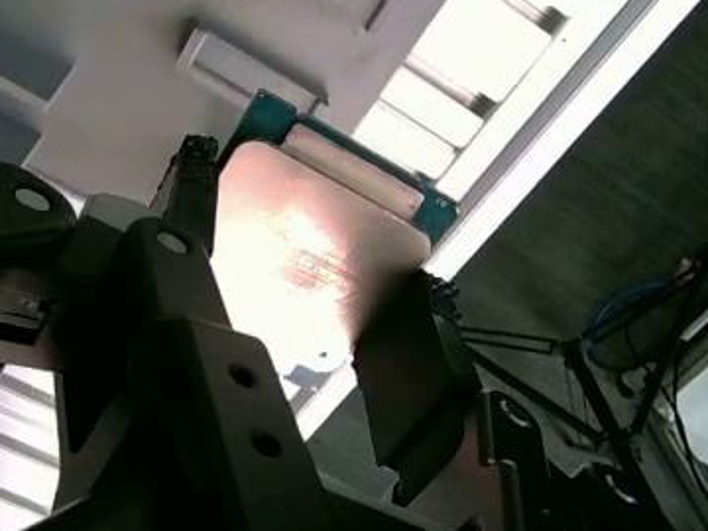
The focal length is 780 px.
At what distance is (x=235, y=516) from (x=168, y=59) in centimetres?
25.8

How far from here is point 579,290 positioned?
55.54 inches

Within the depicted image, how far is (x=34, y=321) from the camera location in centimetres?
9.9

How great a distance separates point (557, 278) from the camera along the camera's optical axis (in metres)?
1.396

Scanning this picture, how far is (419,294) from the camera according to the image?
149mm

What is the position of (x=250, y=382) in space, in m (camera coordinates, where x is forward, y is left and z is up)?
(0.086, 0.012, -0.013)

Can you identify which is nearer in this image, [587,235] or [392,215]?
[392,215]

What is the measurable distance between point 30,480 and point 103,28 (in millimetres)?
260

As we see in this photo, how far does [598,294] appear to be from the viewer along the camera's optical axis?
4.643 feet

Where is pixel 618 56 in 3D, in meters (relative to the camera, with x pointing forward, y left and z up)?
(0.319, -0.101, 0.080)

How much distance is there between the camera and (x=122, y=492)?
0.242ft

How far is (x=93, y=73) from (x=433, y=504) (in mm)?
241

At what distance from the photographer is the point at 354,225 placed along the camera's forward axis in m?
0.144

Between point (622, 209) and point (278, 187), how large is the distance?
50.12 inches

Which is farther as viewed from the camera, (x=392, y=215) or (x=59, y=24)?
(x=59, y=24)

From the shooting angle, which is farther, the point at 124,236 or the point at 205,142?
the point at 205,142

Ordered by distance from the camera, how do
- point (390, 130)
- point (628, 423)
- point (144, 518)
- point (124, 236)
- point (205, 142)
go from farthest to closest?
point (628, 423) > point (390, 130) > point (205, 142) > point (124, 236) > point (144, 518)

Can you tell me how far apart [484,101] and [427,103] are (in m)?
0.023

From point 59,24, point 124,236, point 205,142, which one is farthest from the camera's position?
point 59,24

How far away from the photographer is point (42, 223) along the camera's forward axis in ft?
0.320

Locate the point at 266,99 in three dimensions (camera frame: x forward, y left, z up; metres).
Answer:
(0.135, 0.015, 0.028)

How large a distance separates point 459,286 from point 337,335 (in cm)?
124.7

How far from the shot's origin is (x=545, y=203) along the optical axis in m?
1.317
